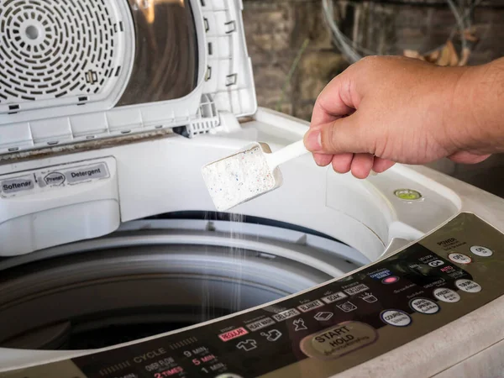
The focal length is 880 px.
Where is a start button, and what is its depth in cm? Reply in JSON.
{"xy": [338, 340], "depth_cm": 52.7}
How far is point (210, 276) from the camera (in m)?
0.84
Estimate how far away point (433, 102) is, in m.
0.56
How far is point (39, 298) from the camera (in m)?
0.79
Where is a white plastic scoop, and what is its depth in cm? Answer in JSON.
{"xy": [247, 173], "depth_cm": 67.2}
